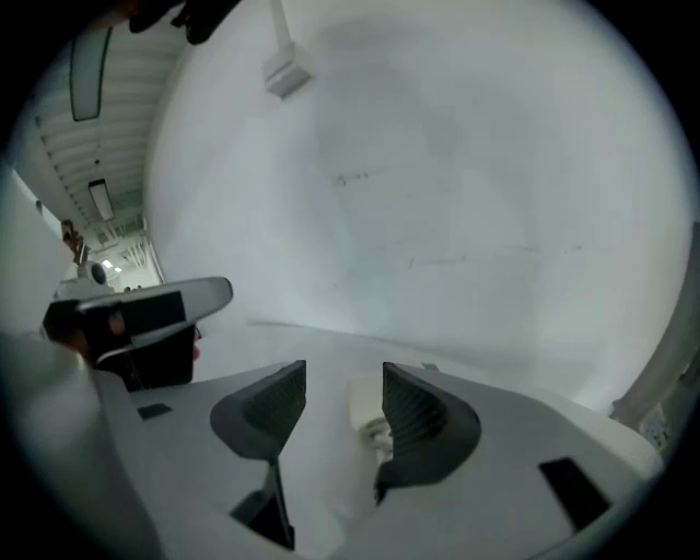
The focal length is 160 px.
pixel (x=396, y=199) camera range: 225 mm
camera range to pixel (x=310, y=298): 382 mm
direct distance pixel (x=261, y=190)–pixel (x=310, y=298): 273 mm
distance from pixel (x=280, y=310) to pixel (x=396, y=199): 412 mm
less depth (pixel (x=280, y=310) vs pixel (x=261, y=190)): pixel (x=261, y=190)
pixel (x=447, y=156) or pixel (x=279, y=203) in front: pixel (x=447, y=156)
